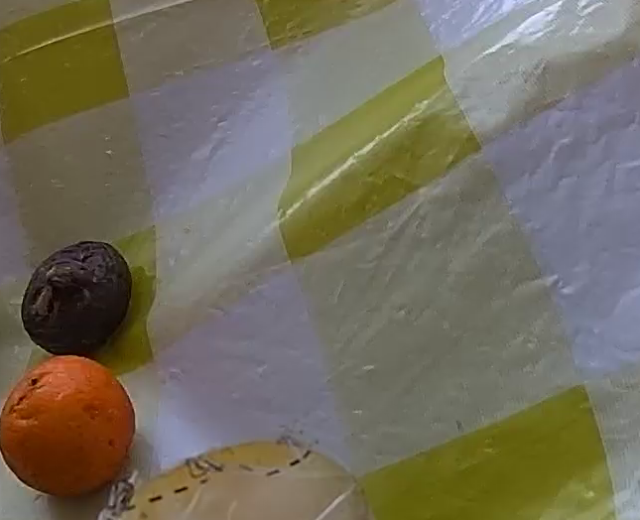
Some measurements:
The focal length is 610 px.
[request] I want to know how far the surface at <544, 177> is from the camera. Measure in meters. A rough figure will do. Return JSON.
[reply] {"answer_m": 0.11}
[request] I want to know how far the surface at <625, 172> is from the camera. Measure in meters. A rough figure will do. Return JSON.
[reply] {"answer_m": 0.10}
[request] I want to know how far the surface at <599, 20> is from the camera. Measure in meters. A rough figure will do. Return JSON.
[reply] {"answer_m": 0.12}
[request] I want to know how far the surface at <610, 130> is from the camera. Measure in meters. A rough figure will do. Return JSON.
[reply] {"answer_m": 0.11}
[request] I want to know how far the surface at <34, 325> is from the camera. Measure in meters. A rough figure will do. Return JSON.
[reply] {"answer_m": 0.19}
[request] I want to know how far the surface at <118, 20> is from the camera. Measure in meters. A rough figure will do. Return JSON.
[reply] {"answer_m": 0.24}
